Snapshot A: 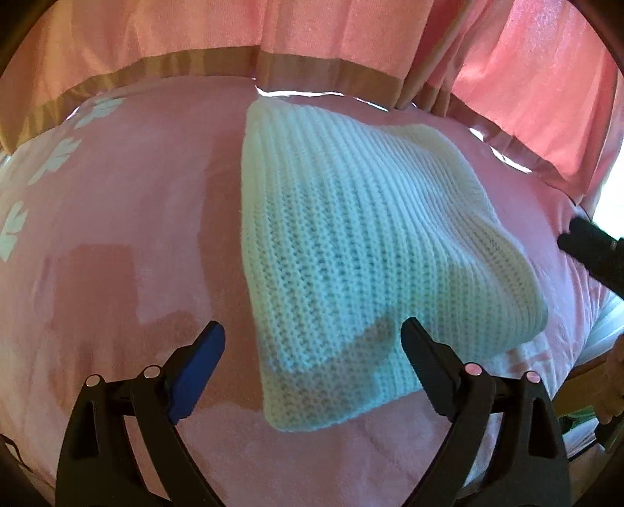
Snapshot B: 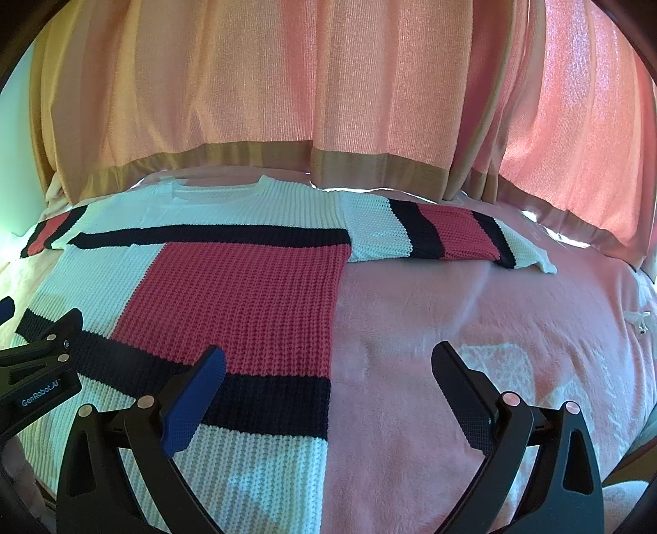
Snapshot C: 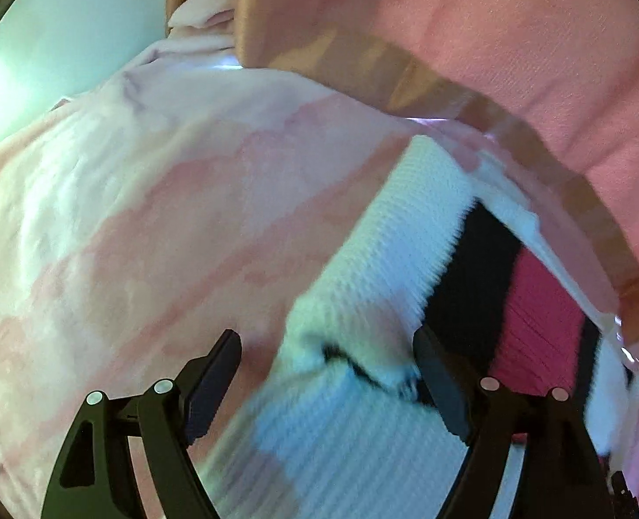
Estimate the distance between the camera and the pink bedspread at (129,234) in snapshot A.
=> Approx. 6.7 in.
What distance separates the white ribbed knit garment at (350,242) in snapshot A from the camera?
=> Approx. 5.0 in.
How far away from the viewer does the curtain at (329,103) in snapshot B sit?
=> Approx. 13.4 in.
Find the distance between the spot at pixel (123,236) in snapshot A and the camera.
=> Approx. 6.6 in.
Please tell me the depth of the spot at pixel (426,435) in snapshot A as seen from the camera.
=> Approx. 5.3 in.
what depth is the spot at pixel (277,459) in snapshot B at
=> Approx. 5.4 in.
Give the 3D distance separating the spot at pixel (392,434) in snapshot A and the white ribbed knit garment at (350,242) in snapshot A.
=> Approx. 5.7 in.
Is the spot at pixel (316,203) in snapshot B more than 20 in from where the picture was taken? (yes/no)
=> No.
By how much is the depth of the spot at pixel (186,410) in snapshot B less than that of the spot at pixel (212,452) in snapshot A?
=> 1.6 in.
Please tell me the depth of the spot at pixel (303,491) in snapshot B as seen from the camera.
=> Approx. 4.7 in.
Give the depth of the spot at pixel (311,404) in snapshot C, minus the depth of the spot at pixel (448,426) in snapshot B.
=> -2.4 in.
